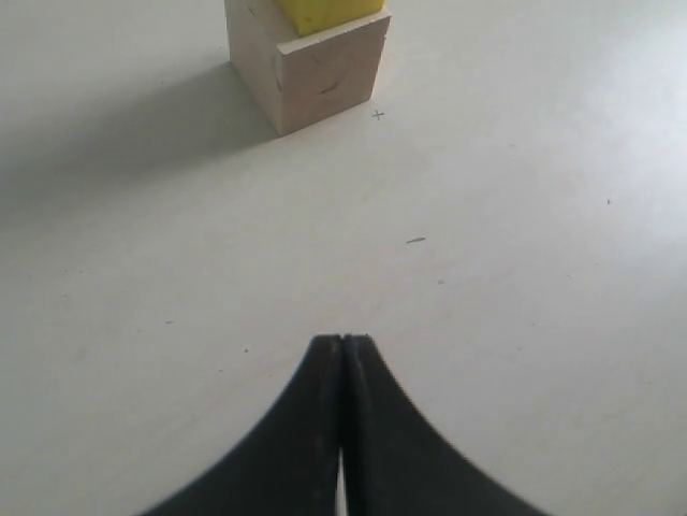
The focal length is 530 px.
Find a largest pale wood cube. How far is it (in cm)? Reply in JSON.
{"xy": [306, 80], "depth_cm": 33.6}
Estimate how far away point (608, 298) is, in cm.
34.8
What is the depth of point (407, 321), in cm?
32.6
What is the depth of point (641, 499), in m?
0.29
